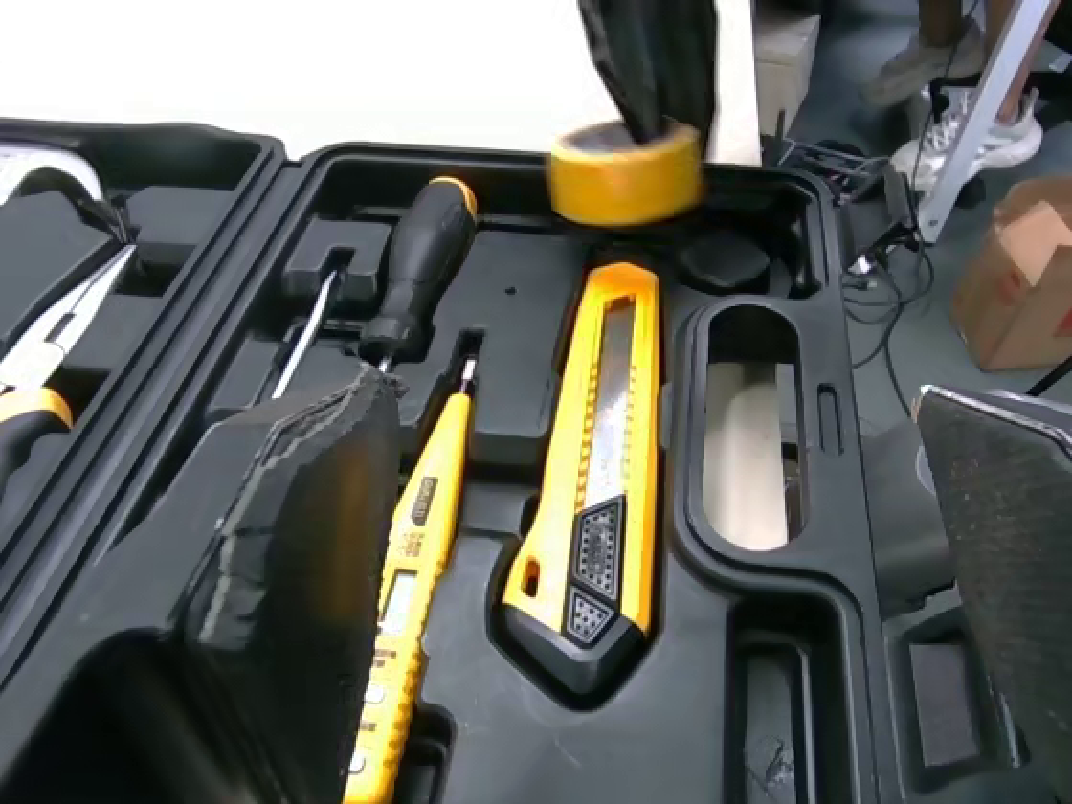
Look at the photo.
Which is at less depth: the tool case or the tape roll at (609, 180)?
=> tool case
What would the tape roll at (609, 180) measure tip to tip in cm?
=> 5.0
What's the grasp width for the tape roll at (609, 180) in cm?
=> 3.3
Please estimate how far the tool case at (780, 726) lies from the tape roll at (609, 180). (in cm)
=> 16.5
